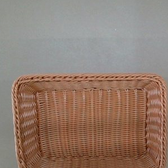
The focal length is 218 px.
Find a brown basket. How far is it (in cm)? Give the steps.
Location: (91, 80)
Opposite edges: (14, 127), (167, 127)
Apparent size = 167 - 14 = 153 px
Actual size ≈ 33.9 cm
Distance = focal length × actual size / apparent size = 218 × 33.9 / 153 = 48.3 cm
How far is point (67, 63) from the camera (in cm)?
52.6
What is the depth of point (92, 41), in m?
0.521
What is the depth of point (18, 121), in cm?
47.7
